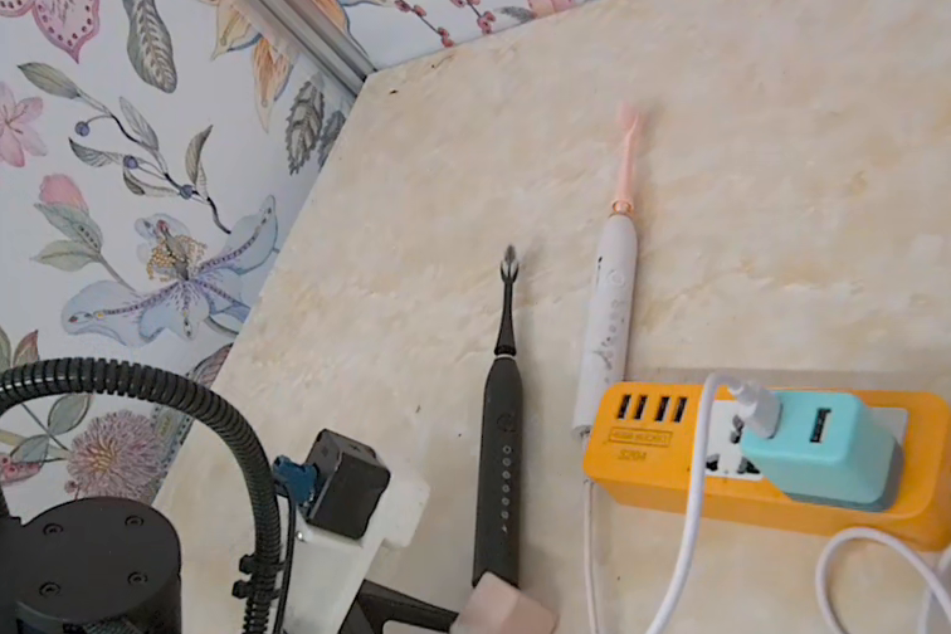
If columns are counted from the image's left edge, is the teal adapter near [830, 458]'s column number minus the white toothbrush near [611, 274]'s negative or positive?
(A) positive (B) negative
(A) positive
If I tell someone standing where the camera is to look left of the teal adapter near [830, 458] to find the white toothbrush near [611, 274], is that correct advice?
(A) yes (B) no
(A) yes
If the picture loses rows of pixels from its bottom, does the white toothbrush near [611, 274] outlast the teal adapter near [830, 458]?
(A) no (B) yes
(B) yes
